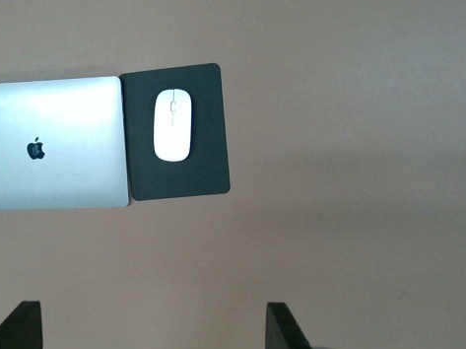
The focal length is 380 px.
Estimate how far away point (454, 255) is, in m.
0.616
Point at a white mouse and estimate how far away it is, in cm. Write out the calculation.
Position in the image: (172, 104)
Endpoints: (172, 89), (172, 161)
Span in pixels = 161 − 89 = 72 px
Physical span ≈ 11.3 cm
Distance from the camera = focal length × physical span ÷ span in pixels = 380 × 11.3 ÷ 72 = 59.6 cm
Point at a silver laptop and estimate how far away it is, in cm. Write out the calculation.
Position in the image: (34, 144)
Endpoints: (31, 82), (39, 208)
Span in pixels = √((39 − 31)² + (208 − 82)²) = 126 px
Physical span ≈ 20.8 cm
Distance from the camera = focal length × physical span ÷ span in pixels = 380 × 20.8 ÷ 126 = 62.7 cm
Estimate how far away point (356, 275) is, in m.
0.633
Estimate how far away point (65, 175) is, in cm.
63.3
